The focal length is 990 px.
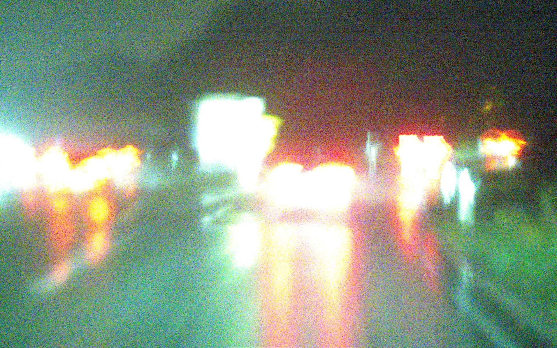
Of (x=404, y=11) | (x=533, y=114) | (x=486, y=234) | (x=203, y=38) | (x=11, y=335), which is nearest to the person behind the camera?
(x=11, y=335)

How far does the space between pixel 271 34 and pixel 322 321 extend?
110 feet

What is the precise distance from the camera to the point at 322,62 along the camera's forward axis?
1646 inches

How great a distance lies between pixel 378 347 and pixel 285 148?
114 ft

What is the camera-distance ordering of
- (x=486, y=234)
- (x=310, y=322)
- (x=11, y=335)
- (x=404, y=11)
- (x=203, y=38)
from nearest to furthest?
(x=11, y=335)
(x=310, y=322)
(x=486, y=234)
(x=203, y=38)
(x=404, y=11)

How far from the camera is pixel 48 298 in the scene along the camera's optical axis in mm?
9870

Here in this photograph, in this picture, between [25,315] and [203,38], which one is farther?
[203,38]

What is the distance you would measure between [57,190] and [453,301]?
2257 centimetres

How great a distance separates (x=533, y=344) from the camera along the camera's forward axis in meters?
7.89

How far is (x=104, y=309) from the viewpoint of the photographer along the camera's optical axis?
9200mm

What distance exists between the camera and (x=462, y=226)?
60.0ft

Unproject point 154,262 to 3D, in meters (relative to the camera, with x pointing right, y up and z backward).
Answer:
(-1.60, -1.19, -13.03)

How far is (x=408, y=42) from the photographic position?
225 feet

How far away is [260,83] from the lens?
4199cm

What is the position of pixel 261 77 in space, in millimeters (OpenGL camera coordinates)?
(-641, 3902, -42019)

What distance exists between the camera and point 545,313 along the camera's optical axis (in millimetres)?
9014

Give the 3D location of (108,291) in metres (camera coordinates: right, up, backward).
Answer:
(-1.71, -1.23, -10.15)

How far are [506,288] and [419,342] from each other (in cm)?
368

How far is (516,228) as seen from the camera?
17.0m

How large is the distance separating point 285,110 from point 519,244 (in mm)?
28051

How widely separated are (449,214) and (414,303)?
12347 millimetres

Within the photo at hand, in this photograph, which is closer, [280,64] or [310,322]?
[310,322]
